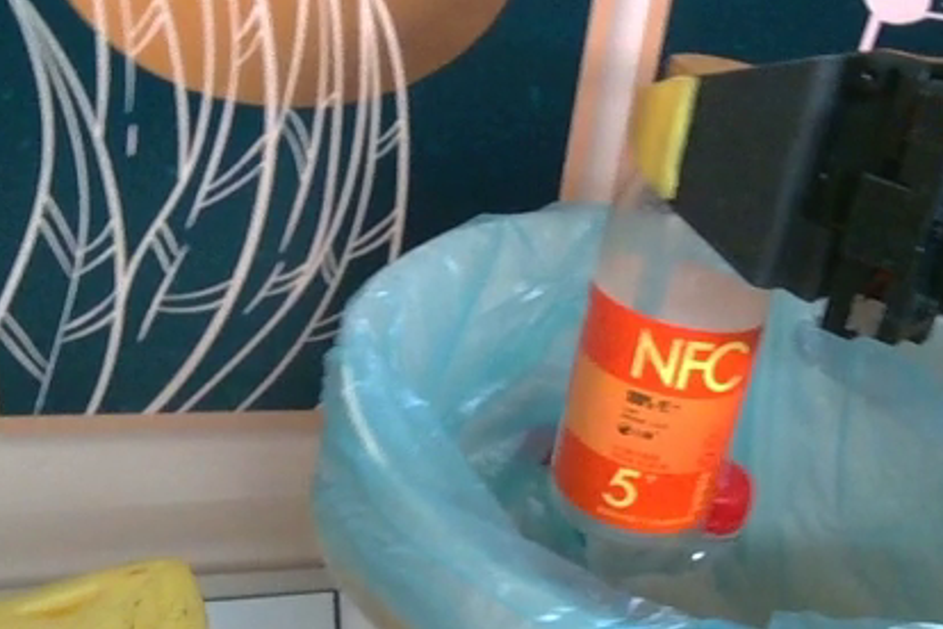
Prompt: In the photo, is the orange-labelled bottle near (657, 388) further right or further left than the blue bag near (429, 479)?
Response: Right.

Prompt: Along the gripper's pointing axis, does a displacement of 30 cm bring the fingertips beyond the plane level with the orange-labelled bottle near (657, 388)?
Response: Yes.

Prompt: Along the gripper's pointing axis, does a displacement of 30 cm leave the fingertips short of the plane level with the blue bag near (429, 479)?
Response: No.

